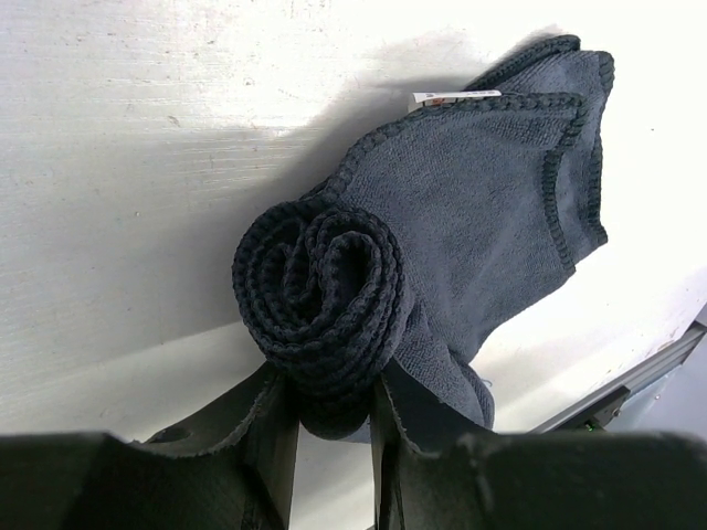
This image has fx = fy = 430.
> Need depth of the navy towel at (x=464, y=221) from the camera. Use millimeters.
172
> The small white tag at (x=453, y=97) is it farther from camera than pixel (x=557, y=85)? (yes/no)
no
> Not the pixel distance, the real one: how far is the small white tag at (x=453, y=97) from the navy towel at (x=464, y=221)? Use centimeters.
4.9
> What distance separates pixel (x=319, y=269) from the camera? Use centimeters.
11.3
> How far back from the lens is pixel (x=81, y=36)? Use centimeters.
9.0
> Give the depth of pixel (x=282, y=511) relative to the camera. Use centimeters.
9.7
